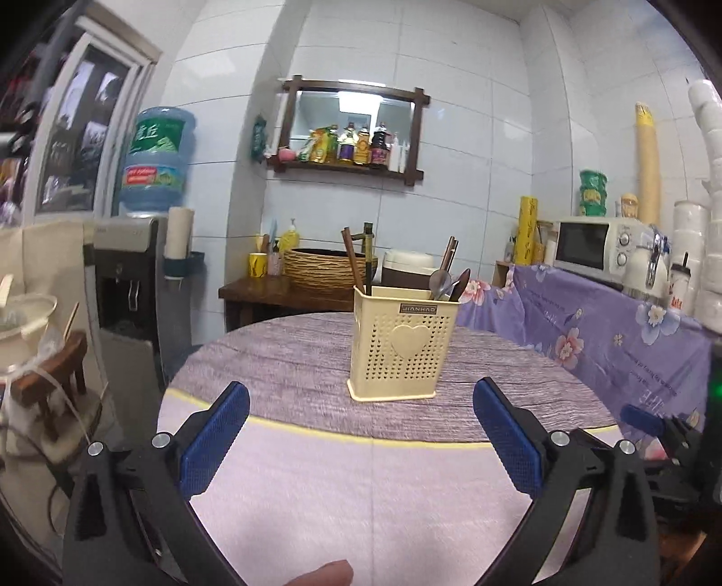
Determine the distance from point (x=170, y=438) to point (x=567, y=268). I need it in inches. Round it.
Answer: 51
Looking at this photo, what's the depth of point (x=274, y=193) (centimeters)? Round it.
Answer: 128
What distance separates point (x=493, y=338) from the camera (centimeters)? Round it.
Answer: 68
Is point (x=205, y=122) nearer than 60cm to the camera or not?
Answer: no
